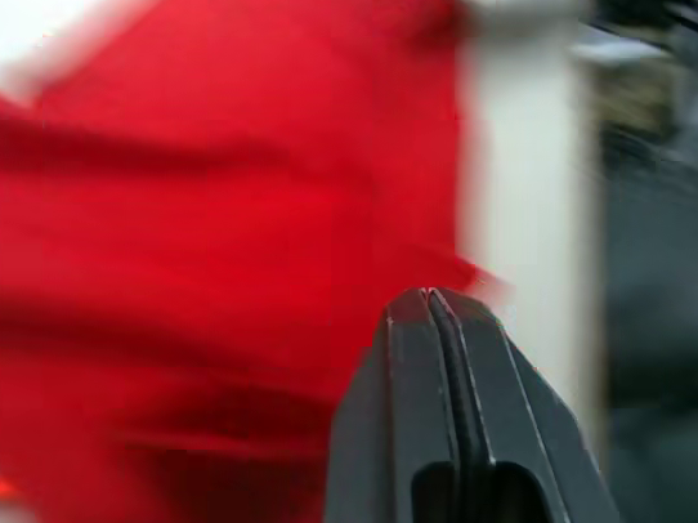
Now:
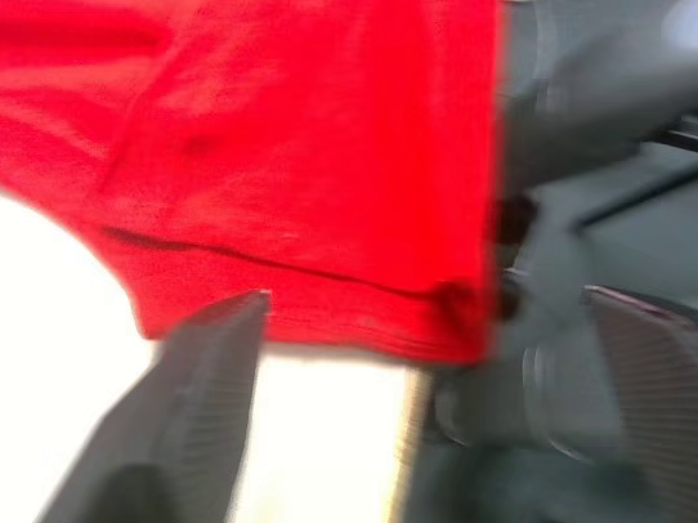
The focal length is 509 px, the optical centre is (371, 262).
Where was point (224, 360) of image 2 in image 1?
on the gripper
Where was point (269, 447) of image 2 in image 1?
out of view
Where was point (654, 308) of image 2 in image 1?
on the gripper
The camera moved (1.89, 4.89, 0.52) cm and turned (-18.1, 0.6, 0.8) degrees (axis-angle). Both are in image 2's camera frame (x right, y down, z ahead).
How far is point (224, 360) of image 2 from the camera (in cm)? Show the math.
In image 1: it moves with the camera, so can't triangulate
Estimated depth ~ 7.3 cm
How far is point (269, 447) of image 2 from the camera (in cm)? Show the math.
In image 1: out of view, so can't triangulate
Estimated depth ~ 13.6 cm
